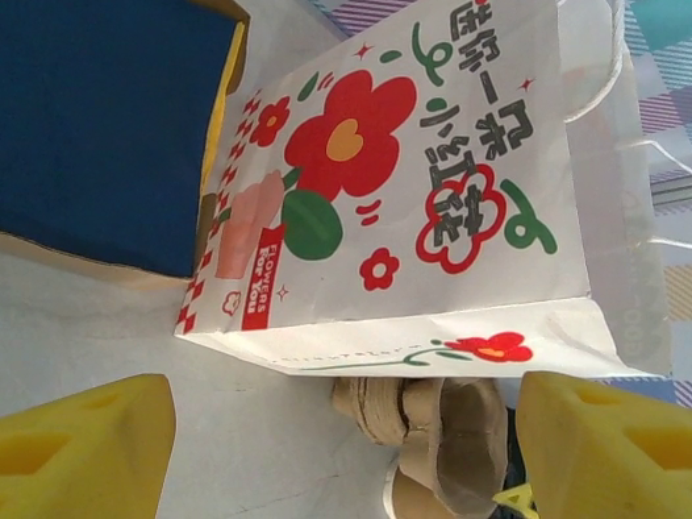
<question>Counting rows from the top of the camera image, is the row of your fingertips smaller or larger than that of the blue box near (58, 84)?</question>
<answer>larger</answer>
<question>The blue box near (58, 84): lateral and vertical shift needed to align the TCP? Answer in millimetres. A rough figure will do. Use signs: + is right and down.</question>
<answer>(-157, -7)</answer>
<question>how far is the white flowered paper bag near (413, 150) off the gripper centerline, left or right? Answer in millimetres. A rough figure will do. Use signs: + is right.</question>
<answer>+37</answer>
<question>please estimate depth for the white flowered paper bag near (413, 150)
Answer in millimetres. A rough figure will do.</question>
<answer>259</answer>
